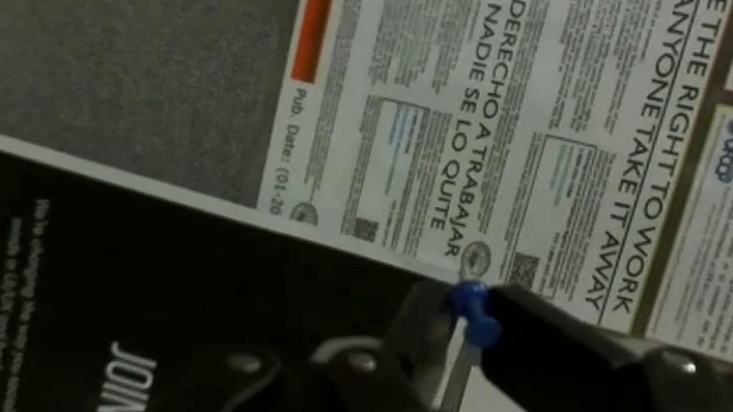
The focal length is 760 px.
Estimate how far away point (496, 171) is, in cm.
29.1
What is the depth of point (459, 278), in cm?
30.0
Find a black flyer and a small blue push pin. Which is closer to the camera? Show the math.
Black flyer: pixel (25, 280), depth ≈ 31.5 cm
Small blue push pin: pixel (468, 298), depth ≈ 16.5 cm
Comparison: 16.5 < 31.5
Closer: small blue push pin
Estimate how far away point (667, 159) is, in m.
0.279
